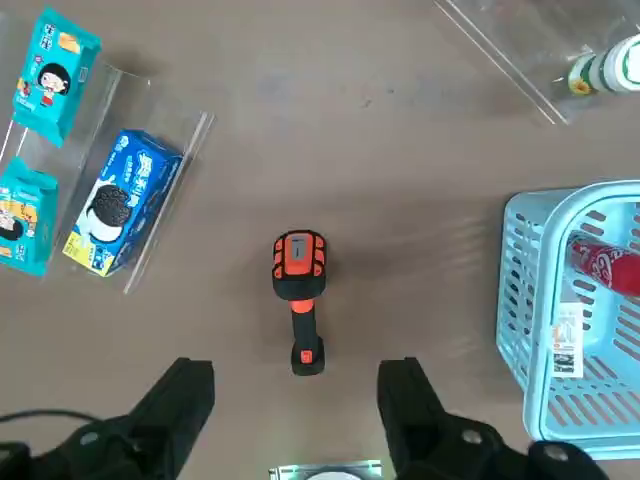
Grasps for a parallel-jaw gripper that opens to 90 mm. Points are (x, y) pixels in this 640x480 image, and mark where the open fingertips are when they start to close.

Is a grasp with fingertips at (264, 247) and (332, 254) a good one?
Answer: No

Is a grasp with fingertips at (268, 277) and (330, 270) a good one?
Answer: Yes

